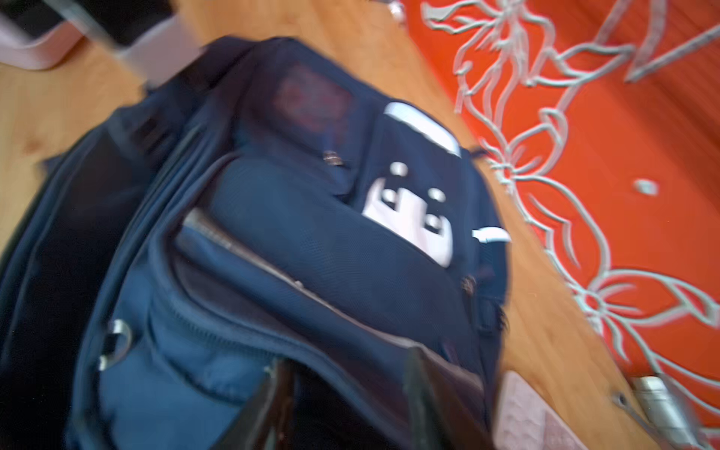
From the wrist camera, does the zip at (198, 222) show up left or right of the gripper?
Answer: left
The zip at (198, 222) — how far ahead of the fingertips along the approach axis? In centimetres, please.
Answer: 6.9
